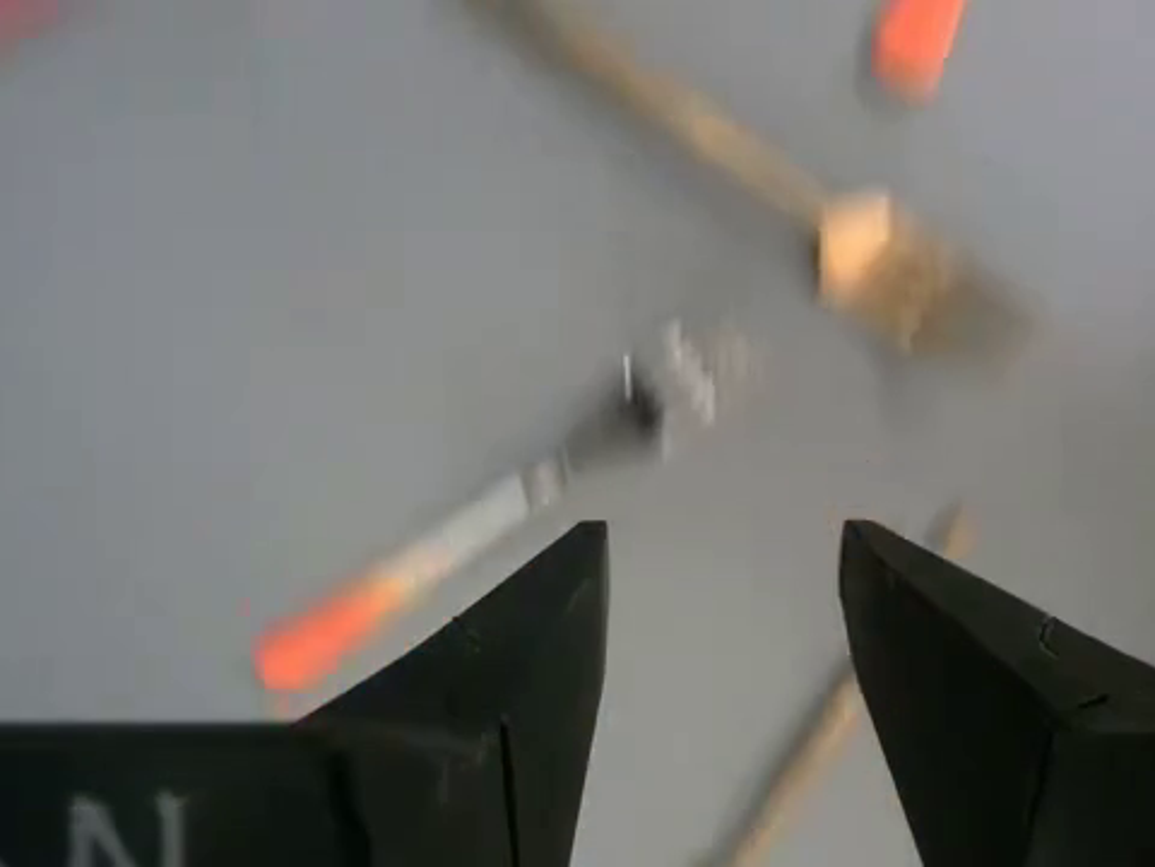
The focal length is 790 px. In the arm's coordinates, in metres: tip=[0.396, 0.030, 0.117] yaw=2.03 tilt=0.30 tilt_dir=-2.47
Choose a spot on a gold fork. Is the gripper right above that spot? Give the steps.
Gold fork: at (869, 242)
Where the gripper would land: (733, 463)
Error right in the image ≈ 0.038 m
Error up in the image ≈ 0.063 m
Image right, in the arm's axes = (cos(yaw), sin(yaw)) = (cos(2.03), sin(2.03)) = (-0.443, 0.896)
Image up, in the arm's axes = (-sin(yaw), cos(yaw)) = (-0.896, -0.443)
Move = error right · image right + error up · image up = 0.038 · (-0.443, 0.896) + 0.063 · (-0.896, -0.443) = (-0.073, 0.006) m
Goal = tip + move = (0.396, 0.030) + (-0.073, 0.006) = (0.323, 0.036) m
Distance to move = √((-0.073)² + 0.006²) = 0.073 m
Lined up (within 0.02 m)? 0.073 ≥ 0.02, so no
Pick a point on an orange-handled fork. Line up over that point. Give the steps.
Orange-handled fork: at (419, 579)
Where the gripper would land: (733, 463)
Error right in the image ≈ -0.091 m
Error up in the image ≈ -0.034 m
Image right, in the arm's axes = (cos(yaw), sin(yaw)) = (cos(2.03), sin(2.03)) = (-0.443, 0.896)
Image up, in the arm's axes = (-sin(yaw), cos(yaw)) = (-0.896, -0.443)
Move = error right · image right + error up · image up = -0.091 · (-0.443, 0.896) + (-0.034) · (-0.896, -0.443) = (0.071, -0.066) m
Goal = tip + move = (0.396, 0.030) + (0.071, -0.066) = (0.467, -0.036) m
Distance to move = √(0.071² + (-0.066)²) = 0.097 m
Lined up to begin with (within 0.02 m)? 0.097 ≥ 0.02, so no
